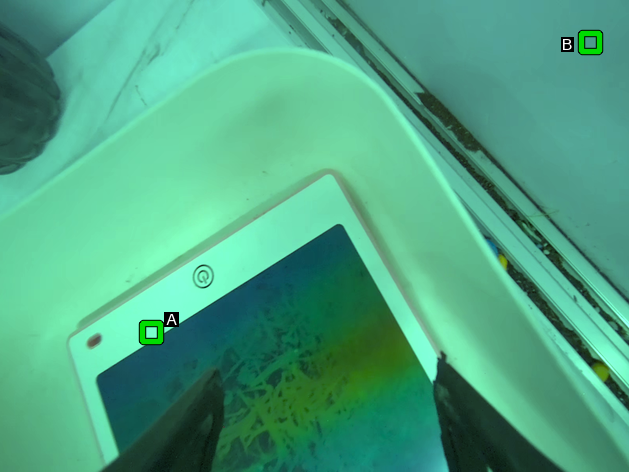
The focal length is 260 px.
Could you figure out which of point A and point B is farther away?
Point A is more distant.
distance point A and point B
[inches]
My estimate is 9.8 in.
